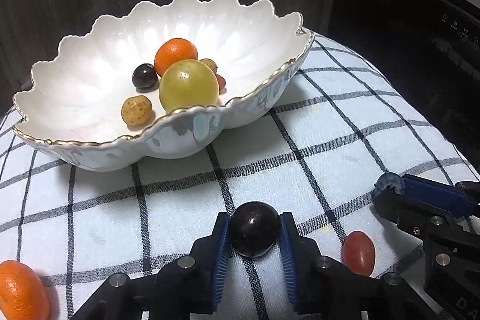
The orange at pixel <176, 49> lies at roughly 18.5 centimeters from the camera.
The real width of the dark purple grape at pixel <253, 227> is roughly 2.5 centimeters.
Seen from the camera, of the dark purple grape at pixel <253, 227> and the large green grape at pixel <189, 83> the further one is the large green grape.
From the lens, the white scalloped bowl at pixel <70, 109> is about 17.1 centimeters away.
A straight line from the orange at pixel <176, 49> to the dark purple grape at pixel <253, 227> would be 17.0 centimeters long.
